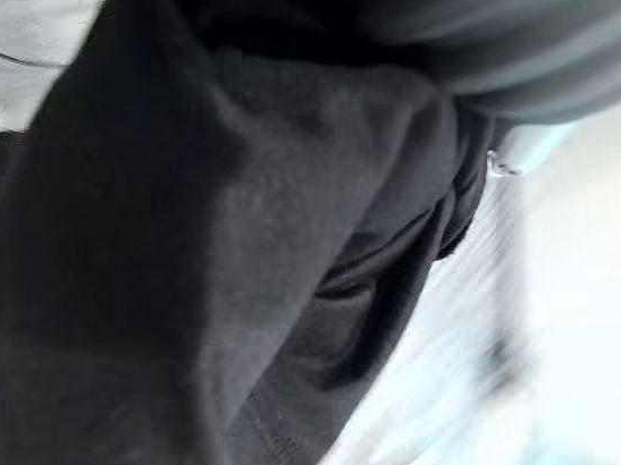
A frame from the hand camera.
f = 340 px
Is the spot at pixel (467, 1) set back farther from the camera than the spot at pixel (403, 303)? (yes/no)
No
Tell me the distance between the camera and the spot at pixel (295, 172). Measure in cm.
Roughly 5.8 cm
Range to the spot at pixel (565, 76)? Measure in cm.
Roughly 6.4 cm
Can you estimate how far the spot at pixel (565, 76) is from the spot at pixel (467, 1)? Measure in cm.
Roughly 2.6 cm
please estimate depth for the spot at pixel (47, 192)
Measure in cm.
Roughly 5.7 cm
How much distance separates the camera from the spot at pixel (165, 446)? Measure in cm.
Roughly 5.2 cm
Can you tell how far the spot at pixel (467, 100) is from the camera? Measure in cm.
Roughly 7.0 cm
